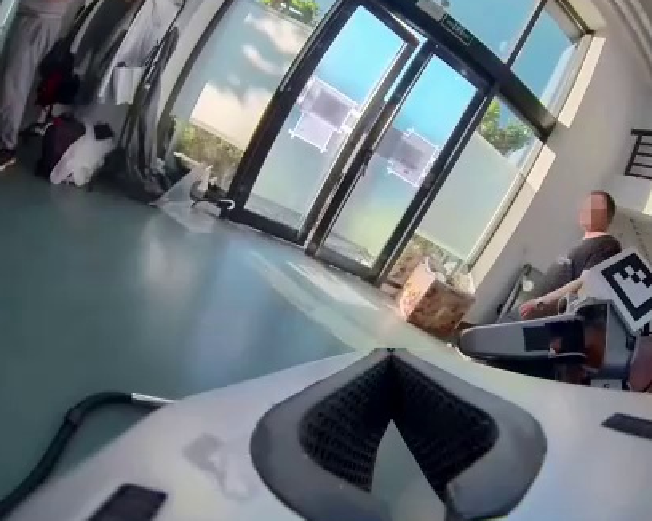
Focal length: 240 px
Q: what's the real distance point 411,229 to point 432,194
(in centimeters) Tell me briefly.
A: It comes to 40 cm.
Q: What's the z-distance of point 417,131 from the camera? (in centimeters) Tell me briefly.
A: Roughly 189 cm.
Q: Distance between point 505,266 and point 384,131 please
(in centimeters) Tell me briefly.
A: I get 186 cm.
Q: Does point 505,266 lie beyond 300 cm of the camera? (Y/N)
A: N
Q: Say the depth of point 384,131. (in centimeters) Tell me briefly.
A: Approximately 189 cm.
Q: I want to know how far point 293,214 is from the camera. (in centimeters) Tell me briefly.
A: Roughly 228 cm.
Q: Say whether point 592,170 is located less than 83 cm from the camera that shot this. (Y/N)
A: N
